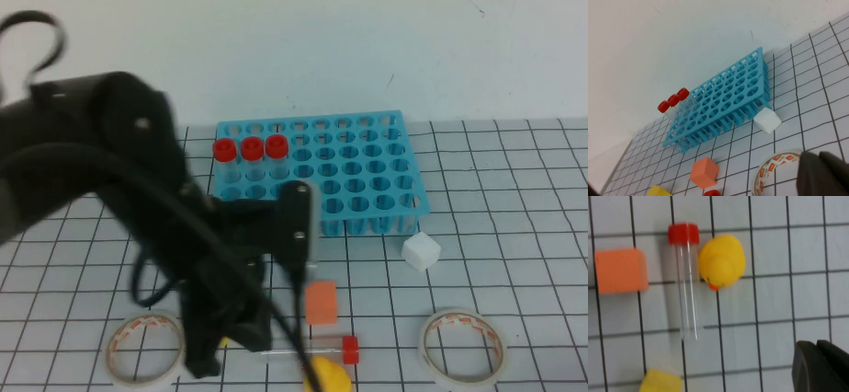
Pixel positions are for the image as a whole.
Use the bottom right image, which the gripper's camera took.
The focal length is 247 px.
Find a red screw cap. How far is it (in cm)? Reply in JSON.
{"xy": [684, 234], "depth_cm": 24.5}
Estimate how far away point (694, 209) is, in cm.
27.2
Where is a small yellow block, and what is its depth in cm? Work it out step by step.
Position in the image: (659, 381)
Endpoints: (642, 380), (682, 380)
Span in pixels = 682 − 642 = 40 px
Real span ≈ 4.3 cm
Distance = focal length × real span ÷ span in pixels = 247 × 4.3 ÷ 40 = 26.6 cm
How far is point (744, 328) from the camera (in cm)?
27.8
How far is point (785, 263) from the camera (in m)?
0.280
